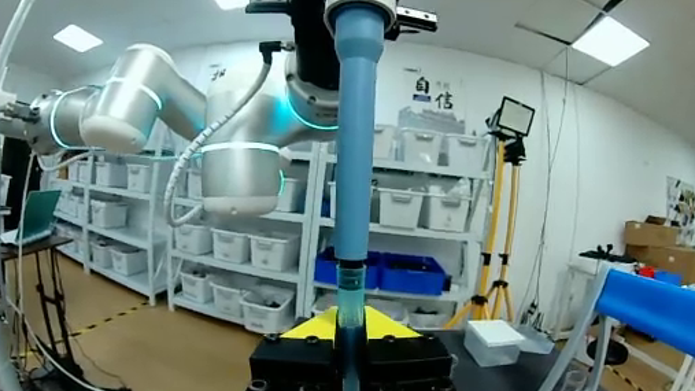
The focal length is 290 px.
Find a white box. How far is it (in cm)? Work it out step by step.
Pixel: (274, 251)
Edge pixels: (275, 233), (275, 269)
Size in the image = 269 - 233 = 36 px
Actual size ~ 25.0 cm
Depth = focal length * actual size / size in the image = 290 * 25.0 / 36 = 201.4 cm
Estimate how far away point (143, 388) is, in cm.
97.3
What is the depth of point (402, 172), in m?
2.212
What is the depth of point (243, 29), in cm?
232.6
